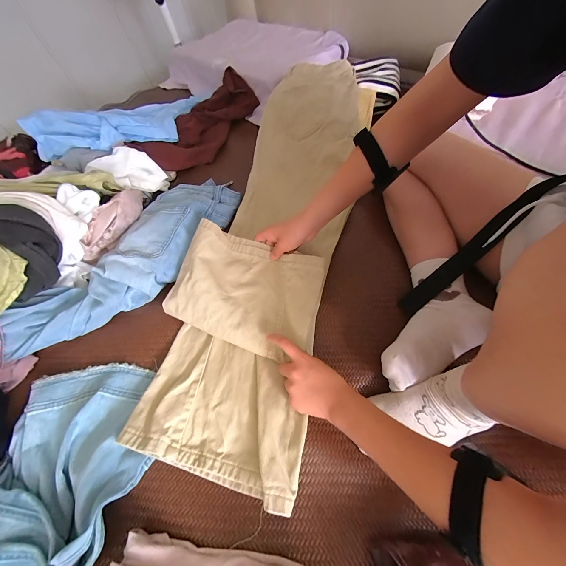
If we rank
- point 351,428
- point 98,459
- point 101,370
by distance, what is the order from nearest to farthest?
1. point 351,428
2. point 98,459
3. point 101,370

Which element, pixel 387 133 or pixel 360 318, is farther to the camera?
pixel 360 318

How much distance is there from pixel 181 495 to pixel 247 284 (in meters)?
0.312

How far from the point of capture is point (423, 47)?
2.569ft

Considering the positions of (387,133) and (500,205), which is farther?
(500,205)

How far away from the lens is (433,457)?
0.780 feet

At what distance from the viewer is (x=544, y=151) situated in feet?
1.603

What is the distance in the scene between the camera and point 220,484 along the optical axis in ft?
1.078

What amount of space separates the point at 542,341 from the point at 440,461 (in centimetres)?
16.9

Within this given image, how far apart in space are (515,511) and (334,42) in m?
1.161

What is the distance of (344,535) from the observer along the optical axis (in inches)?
11.64

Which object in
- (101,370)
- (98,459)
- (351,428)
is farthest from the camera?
(101,370)

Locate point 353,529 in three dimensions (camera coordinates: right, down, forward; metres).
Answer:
(0.086, 0.303, 0.298)

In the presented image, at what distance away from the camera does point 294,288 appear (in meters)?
0.417

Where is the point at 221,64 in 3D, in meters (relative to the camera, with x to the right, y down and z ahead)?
(-0.217, -0.771, 0.855)

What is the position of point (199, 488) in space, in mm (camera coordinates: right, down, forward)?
(-112, 275, 324)

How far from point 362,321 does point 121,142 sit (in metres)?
0.762

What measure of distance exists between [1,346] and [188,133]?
0.678m

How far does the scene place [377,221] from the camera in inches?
19.62

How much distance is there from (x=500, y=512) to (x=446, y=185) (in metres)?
0.486

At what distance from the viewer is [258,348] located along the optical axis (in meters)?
0.398

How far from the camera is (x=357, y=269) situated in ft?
1.586

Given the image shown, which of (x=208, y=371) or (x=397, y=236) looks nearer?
(x=208, y=371)
